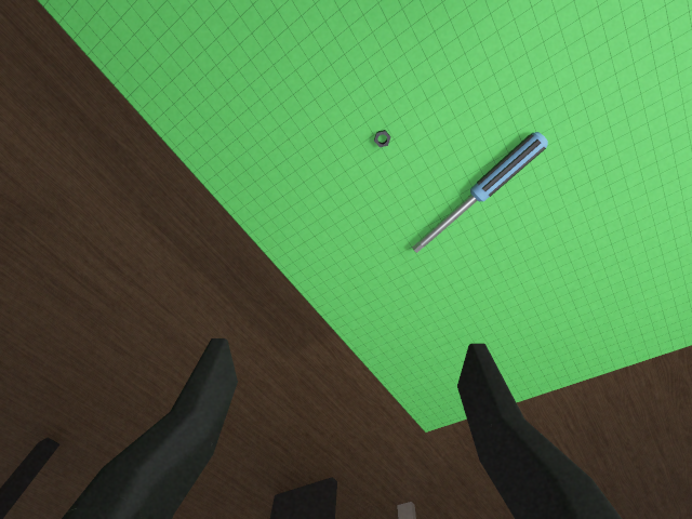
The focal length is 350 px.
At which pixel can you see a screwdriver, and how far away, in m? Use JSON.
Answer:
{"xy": [491, 182], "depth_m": 0.311}

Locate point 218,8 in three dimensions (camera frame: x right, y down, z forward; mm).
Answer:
(-98, -194, 269)

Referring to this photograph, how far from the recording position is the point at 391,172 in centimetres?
32.9

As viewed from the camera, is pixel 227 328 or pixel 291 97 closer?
pixel 291 97

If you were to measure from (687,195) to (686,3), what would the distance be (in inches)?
6.39

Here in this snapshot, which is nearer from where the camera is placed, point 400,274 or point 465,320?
point 400,274

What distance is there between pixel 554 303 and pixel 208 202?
40.58 inches

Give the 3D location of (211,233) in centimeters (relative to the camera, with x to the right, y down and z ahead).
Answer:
(-46.0, -9.0, 118.9)

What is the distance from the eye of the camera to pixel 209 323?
55.41 inches

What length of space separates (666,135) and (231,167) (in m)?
0.388

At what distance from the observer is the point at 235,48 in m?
0.282

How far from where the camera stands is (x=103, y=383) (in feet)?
5.369

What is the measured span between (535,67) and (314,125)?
0.186m

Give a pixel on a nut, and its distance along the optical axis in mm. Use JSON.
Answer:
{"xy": [386, 142], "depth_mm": 308}

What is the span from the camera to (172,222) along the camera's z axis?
117.5 centimetres

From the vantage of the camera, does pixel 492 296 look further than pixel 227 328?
No

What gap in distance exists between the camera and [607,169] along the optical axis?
31.8cm

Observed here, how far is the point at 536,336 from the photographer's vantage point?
1.396 feet

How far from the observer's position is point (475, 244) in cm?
36.4
